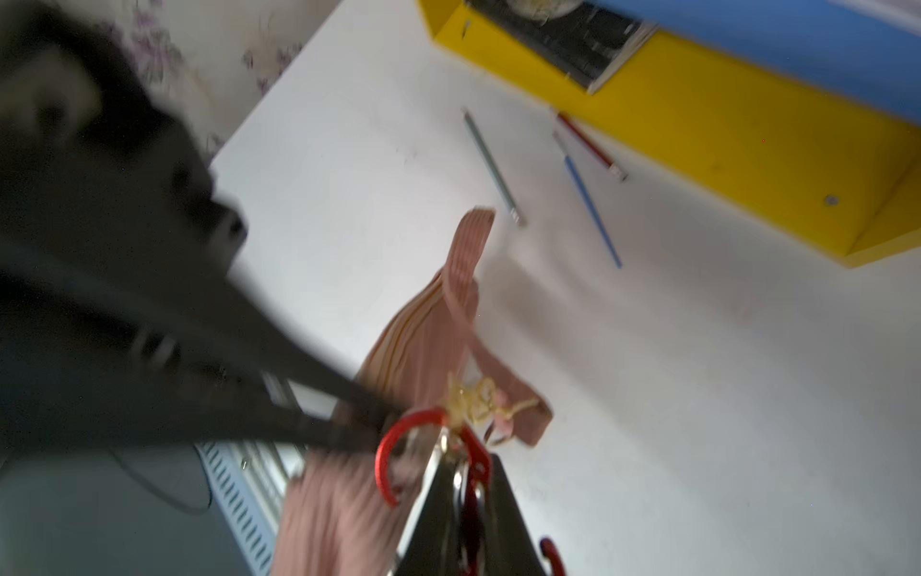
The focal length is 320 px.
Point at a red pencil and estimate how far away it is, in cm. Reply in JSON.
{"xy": [596, 150], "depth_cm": 34.5}
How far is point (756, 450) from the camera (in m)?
0.263
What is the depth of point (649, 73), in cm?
34.1
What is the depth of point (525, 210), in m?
0.358
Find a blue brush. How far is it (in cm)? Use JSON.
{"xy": [571, 164], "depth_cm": 35.3}
